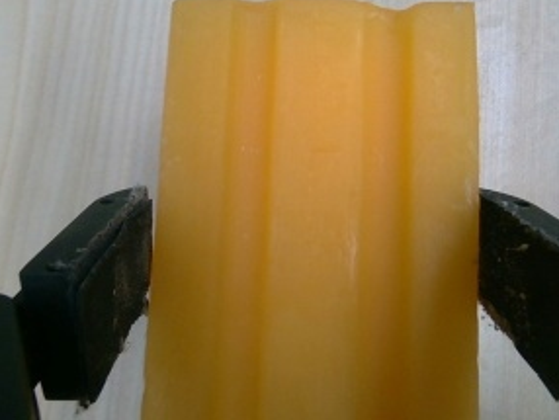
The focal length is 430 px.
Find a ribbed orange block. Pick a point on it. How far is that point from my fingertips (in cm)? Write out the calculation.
Where the fingertips would meet: at (306, 213), depth: about 11.4 cm
Ribbed orange block: at (315, 206), depth: about 9.1 cm
Forward = object depth - fingertip depth = 9.1 - 11.4 = -2.3 cm
Right of the fingertips: about 0.0 cm
Down from the fingertips: about -0.3 cm
Straight-line distance = sqrt(forward^2 + right^2 + down^2) = sqrt((-2.3)^2 + 0.0^2 + (-0.3)^2) = 2.3 cm
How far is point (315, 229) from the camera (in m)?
0.091
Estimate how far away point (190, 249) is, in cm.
8.1
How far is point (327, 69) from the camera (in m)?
0.094
